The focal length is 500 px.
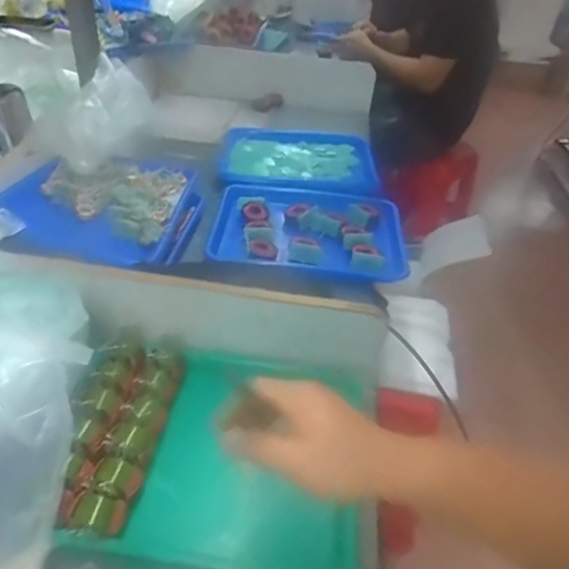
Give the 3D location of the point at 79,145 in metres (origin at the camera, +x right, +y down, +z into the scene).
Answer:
(-0.337, -0.228, 0.823)

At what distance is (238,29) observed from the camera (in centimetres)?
138.8

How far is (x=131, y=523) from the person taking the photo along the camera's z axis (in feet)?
1.591

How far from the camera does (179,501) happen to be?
0.513 meters

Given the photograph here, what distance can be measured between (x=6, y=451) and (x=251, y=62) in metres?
1.256

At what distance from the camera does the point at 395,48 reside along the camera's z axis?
5.448 feet

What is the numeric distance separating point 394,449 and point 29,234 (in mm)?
611

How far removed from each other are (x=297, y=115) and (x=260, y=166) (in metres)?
0.393

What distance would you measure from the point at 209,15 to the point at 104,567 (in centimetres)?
152.4

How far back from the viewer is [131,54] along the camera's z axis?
129.1 cm

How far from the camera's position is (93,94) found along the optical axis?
2.763ft

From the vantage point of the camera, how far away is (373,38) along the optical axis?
5.477 ft

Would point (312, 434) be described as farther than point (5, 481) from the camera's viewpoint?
No

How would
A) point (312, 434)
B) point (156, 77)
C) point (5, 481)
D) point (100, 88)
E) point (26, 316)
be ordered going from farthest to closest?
1. point (156, 77)
2. point (100, 88)
3. point (26, 316)
4. point (5, 481)
5. point (312, 434)

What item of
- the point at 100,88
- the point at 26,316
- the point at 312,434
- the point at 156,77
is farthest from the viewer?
the point at 156,77

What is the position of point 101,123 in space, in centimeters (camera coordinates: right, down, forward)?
(-30.8, -27.1, 84.2)

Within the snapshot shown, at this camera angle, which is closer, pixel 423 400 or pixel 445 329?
pixel 423 400

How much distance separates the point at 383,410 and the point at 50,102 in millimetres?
921

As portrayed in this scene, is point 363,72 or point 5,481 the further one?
point 363,72

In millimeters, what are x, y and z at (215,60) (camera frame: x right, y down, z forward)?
(-194, -635, 1419)

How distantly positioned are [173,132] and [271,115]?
0.289 metres

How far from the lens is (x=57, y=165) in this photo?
840mm

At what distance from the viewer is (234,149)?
111.0cm
